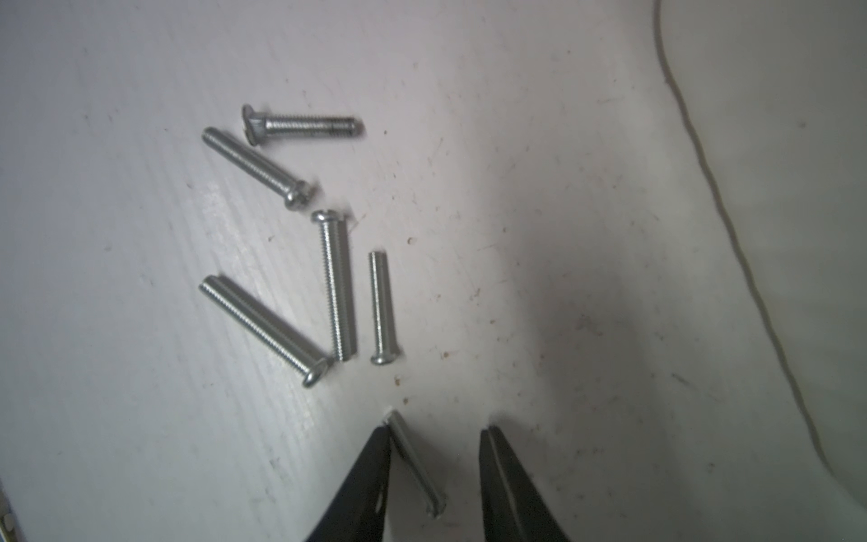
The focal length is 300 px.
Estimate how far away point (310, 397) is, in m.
0.094
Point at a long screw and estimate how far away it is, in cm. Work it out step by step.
Location: (263, 125)
Edges: (243, 124), (348, 137)
Size in the image = sqrt((348 - 243)^2 + (137 - 124)^2) = 106 px
True size ≈ 3.1 cm
Depth = focal length * true size / size in the image = 300 * 3.1 / 106 = 8.8 cm
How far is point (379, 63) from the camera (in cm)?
9.9
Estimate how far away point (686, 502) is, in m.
0.109
